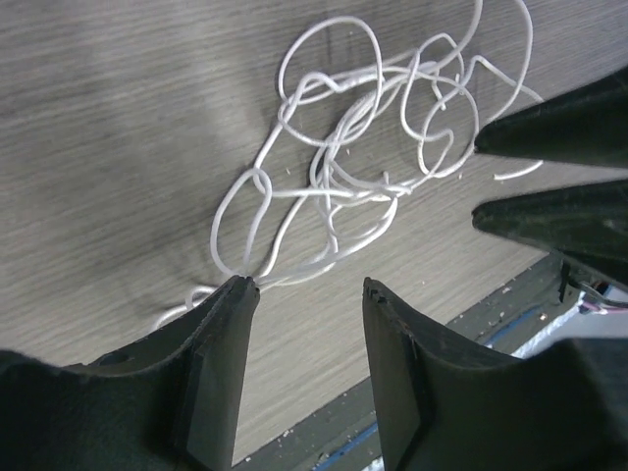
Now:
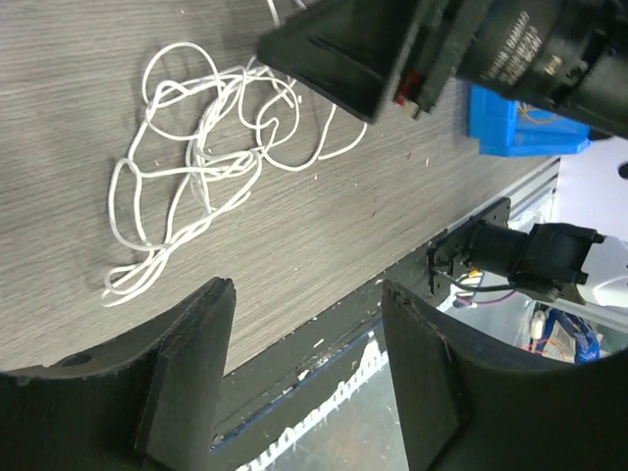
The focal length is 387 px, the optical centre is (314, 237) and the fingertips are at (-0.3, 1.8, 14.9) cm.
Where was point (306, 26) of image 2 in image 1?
out of view
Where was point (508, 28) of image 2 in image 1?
out of view
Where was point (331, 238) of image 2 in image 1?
[465, 246]
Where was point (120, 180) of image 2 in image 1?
[240, 196]
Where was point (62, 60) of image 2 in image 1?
[187, 46]
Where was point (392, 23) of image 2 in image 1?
out of view
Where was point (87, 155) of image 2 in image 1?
[211, 167]
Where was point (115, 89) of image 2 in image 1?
[247, 80]
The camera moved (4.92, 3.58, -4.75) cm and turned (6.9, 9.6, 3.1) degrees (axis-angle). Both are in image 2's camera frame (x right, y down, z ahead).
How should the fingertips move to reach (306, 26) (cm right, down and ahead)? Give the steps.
Same point in image 1: out of view, so can't triangulate
Depth by eye ≈ 19.1 cm
Right of the camera ≈ -0.4 cm
Down from the camera ≈ -10.6 cm
Offset = (right, down, depth) - fingertips = (-0.4, -10.6, 19.1) - (-0.3, 1.8, 14.9) = (-0.1, -12.4, 4.2) cm
Between the fingers? no
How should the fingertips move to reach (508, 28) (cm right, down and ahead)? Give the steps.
Same point in image 1: out of view, so can't triangulate
Depth by eye ≈ 16.9 cm
Right of the camera ≈ 8.6 cm
Down from the camera ≈ -9.3 cm
Offset = (right, down, depth) - fingertips = (8.6, -9.3, 16.9) - (-0.3, 1.8, 14.9) = (8.9, -11.1, 2.0) cm
Between the fingers? no
